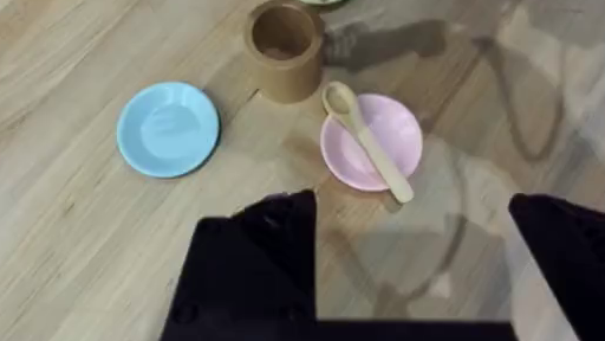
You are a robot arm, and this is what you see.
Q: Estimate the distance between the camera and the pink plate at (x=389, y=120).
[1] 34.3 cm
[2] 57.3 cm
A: 1
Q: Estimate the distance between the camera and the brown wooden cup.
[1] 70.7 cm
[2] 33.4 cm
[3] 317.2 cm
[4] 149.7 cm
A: 2
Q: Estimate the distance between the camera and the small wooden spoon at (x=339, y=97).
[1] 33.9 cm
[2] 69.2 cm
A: 1
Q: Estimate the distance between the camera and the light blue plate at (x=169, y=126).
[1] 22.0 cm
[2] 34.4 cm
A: 2
